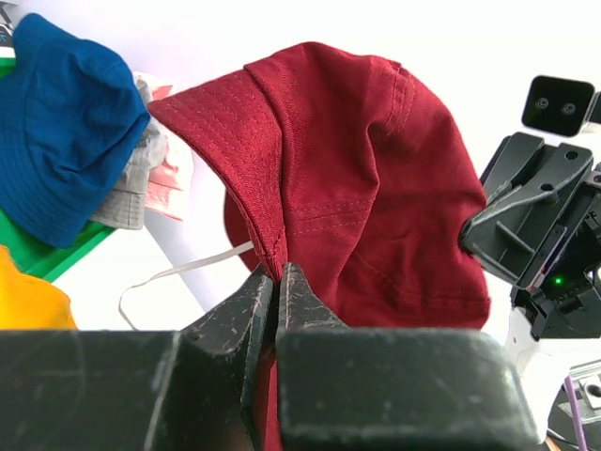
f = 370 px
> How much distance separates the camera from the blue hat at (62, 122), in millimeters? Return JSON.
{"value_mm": 461}
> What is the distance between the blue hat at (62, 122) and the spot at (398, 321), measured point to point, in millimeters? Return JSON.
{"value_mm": 469}
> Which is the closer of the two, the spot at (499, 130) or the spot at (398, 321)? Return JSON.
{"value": "spot at (398, 321)"}
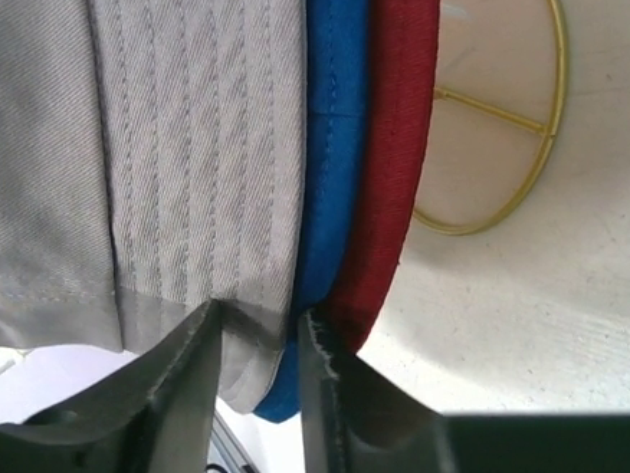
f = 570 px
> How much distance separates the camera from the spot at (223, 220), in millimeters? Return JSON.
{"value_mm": 133}
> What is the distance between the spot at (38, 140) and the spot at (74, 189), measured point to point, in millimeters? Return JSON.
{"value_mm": 14}
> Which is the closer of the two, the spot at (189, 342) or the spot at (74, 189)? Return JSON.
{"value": "spot at (189, 342)"}
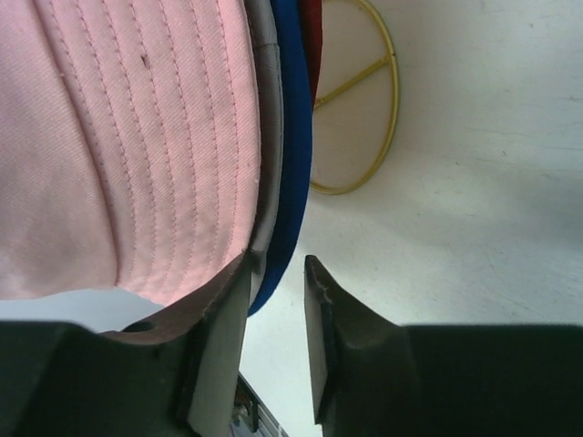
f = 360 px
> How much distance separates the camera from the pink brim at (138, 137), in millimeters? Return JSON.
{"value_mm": 117}
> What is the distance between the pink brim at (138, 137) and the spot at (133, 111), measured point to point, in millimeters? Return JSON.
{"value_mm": 8}
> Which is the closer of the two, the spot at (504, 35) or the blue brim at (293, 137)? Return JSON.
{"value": "blue brim at (293, 137)"}
